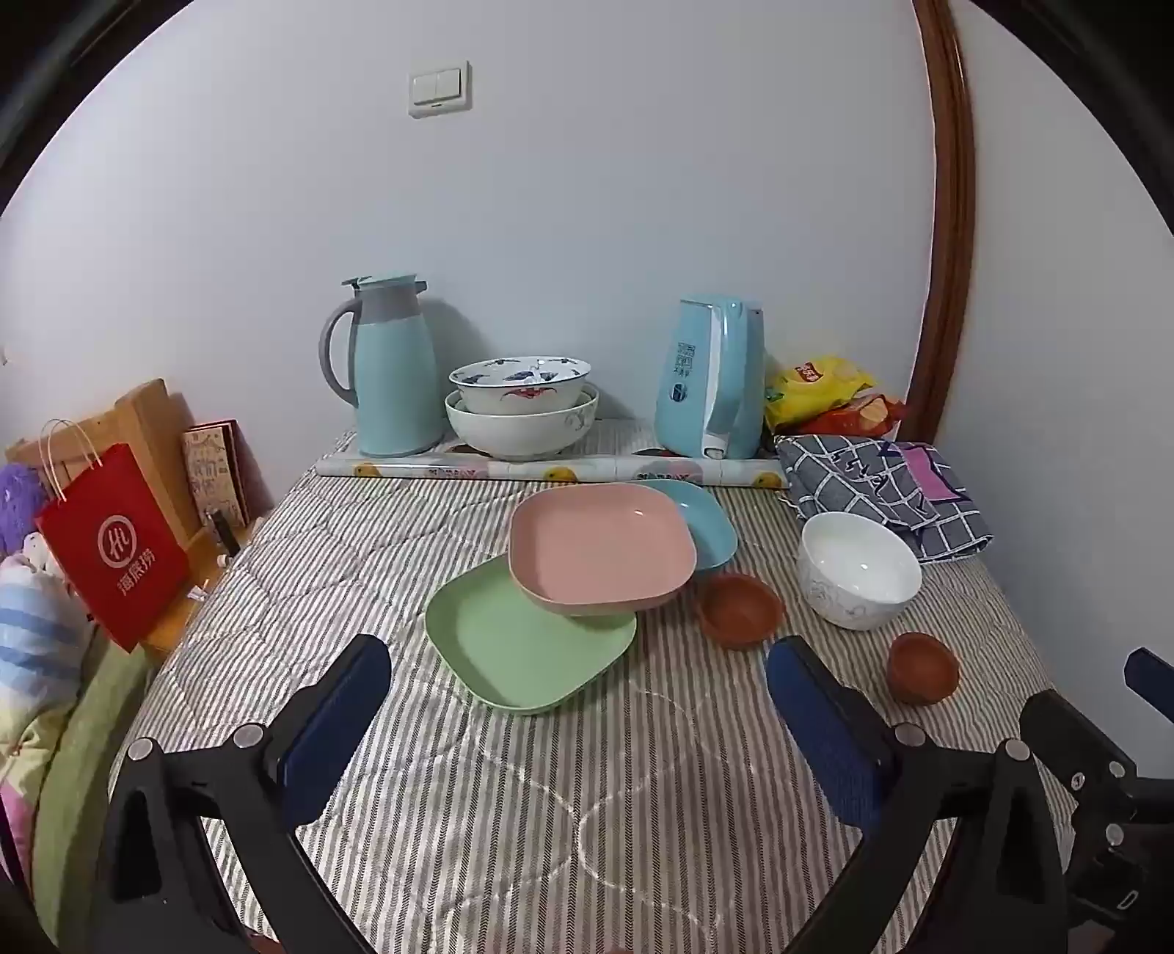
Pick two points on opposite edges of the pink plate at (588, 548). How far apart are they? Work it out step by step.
Actual size ≈ 14.5 cm
Edges: (508, 557), (691, 539)
Apparent size = √((691 - 508)² + (557 - 539)²) = 184 px
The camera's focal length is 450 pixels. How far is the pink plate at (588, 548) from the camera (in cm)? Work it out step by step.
Depth = focal length × actual size / apparent size = 450 × 14.5 / 184 = 35.5 cm
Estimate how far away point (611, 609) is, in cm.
30.6
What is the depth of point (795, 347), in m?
0.620
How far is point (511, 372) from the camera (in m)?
0.624
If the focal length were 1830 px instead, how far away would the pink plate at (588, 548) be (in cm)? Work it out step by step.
Depth = focal length × actual size / apparent size = 1830 × 14.5 / 184 = 144.2 cm
